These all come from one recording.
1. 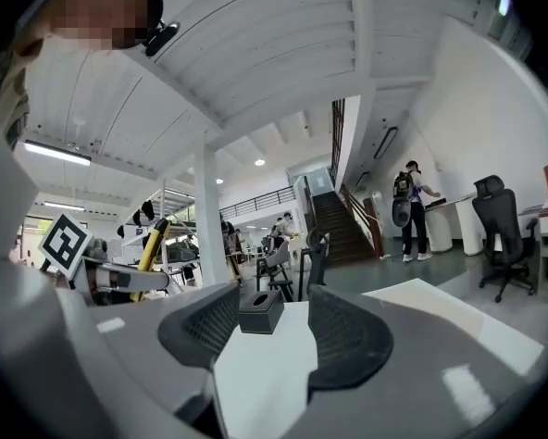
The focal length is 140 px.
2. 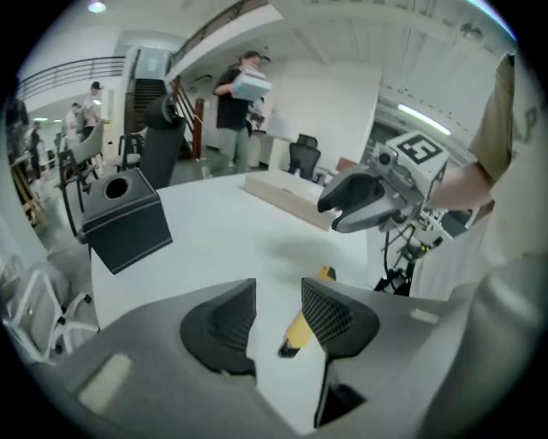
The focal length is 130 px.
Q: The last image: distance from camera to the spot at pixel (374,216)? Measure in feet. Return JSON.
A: {"value_ft": 0.4}
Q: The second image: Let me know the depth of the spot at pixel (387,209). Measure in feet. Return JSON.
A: {"value_ft": 0.4}
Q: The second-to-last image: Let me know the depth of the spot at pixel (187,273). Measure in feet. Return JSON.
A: {"value_ft": 11.8}
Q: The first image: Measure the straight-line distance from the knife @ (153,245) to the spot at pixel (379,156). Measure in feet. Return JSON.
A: {"value_ft": 13.1}
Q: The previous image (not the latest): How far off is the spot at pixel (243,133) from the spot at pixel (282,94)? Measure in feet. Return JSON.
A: {"value_ft": 2.5}
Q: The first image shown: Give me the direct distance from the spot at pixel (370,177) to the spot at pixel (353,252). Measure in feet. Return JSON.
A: {"value_ft": 8.7}
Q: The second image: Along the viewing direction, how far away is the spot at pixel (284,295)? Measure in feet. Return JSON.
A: {"value_ft": 0.6}
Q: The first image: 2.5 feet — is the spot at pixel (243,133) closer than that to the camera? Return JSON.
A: {"value": false}
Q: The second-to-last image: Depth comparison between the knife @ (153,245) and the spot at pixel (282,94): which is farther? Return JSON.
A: {"value": "spot at pixel (282,94)"}
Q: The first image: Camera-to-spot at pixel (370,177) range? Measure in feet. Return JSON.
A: {"value_ft": 12.7}
